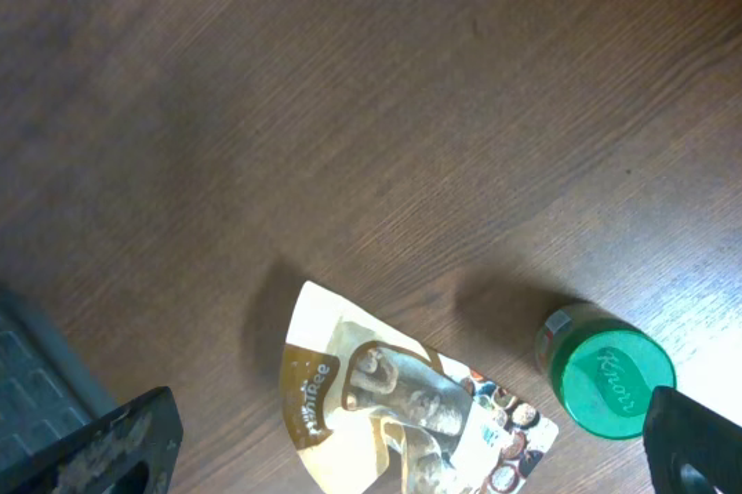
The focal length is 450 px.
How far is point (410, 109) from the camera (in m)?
0.336
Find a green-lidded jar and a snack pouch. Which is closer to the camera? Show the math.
Green-lidded jar: pixel (603, 363), depth ≈ 25.5 cm
Snack pouch: pixel (375, 392), depth ≈ 31.2 cm
Depths: 25.5 < 31.2
Closer: green-lidded jar
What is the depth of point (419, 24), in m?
0.331
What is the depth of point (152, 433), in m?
0.084
